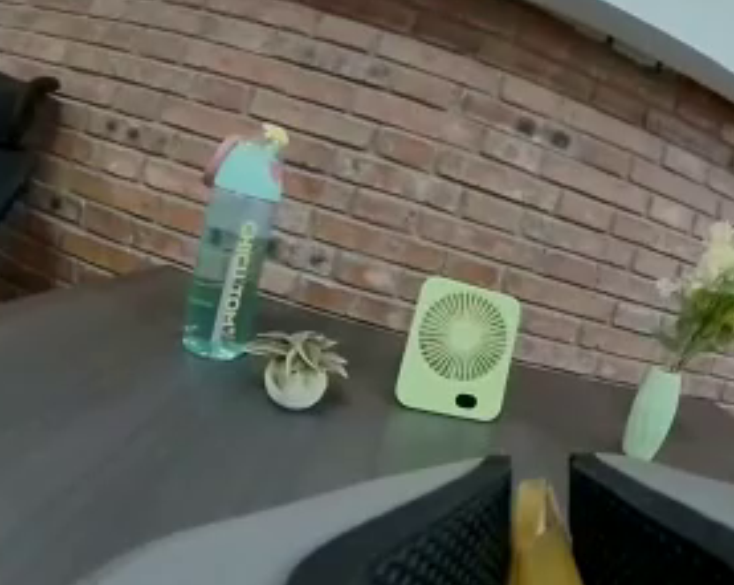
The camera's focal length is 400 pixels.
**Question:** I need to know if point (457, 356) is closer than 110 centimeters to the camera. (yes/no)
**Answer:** Yes

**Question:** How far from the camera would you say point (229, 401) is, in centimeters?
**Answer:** 43.8

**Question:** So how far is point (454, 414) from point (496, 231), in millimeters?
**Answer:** 374

